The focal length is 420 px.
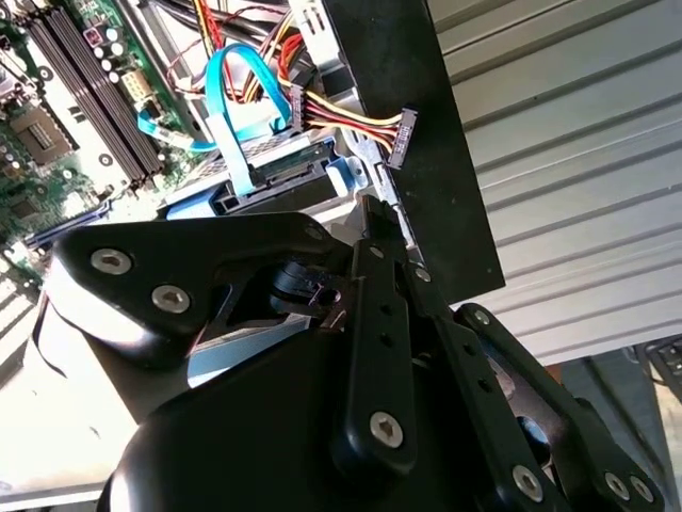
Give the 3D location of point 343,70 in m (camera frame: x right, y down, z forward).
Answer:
(0.002, -0.075, 0.172)

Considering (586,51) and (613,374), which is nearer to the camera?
(586,51)

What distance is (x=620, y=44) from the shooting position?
311 millimetres

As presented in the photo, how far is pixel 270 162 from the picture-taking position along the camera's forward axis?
0.719ft

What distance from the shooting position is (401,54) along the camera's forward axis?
0.534ft

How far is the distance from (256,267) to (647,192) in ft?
1.31

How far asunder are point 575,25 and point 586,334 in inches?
12.12

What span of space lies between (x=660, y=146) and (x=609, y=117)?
0.05 meters

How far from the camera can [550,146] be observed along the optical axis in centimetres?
35.3

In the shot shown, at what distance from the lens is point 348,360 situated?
7.7 cm

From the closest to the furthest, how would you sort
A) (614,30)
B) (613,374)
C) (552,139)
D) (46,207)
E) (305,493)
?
(305,493)
(614,30)
(552,139)
(46,207)
(613,374)

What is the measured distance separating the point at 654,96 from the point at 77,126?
1.527 feet

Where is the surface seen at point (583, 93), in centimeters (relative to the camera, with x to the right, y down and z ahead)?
(19.3, -12.7, 33.0)

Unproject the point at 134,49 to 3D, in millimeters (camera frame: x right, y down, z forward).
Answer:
(-153, -153, 312)

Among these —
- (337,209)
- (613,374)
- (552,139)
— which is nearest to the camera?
(337,209)

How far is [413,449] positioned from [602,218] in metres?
0.40

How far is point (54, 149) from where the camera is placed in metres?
0.35

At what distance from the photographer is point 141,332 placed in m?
0.07

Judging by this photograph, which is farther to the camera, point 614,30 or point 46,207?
point 46,207

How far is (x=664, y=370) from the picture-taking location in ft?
1.89

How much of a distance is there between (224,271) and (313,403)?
1.45 inches

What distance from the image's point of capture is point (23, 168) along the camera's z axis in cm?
36.5

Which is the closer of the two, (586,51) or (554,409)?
(554,409)
